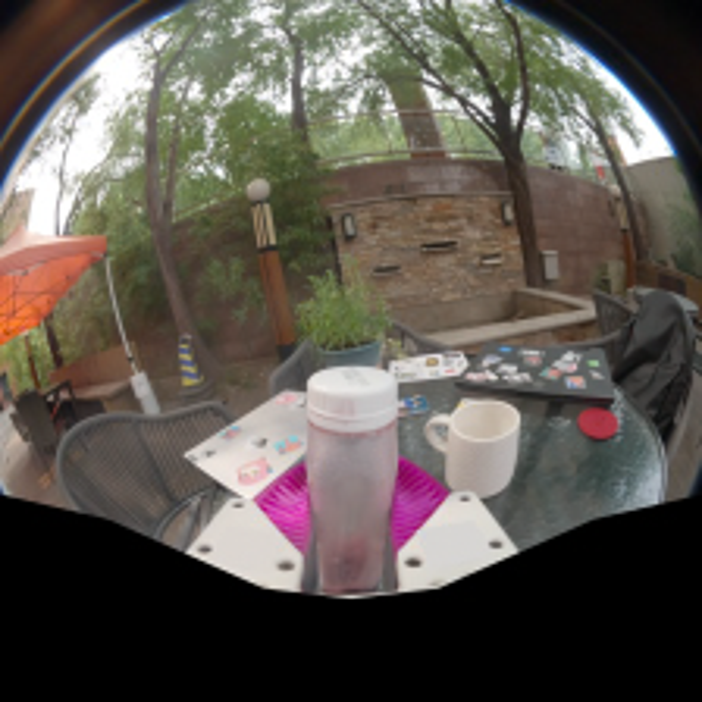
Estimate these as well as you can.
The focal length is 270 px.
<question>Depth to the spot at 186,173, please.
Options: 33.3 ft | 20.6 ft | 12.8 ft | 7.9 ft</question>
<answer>7.9 ft</answer>
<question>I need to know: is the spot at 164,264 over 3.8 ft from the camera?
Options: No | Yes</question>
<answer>Yes</answer>
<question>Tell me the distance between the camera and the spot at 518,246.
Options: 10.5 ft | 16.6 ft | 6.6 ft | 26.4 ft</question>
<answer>10.5 ft</answer>
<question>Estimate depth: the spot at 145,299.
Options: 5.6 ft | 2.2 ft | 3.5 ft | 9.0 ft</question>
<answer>9.0 ft</answer>
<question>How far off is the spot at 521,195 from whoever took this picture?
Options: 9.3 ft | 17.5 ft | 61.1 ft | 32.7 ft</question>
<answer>9.3 ft</answer>
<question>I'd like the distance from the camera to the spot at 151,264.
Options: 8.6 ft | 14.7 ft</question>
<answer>8.6 ft</answer>
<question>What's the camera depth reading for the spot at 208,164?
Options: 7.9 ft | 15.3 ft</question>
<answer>7.9 ft</answer>
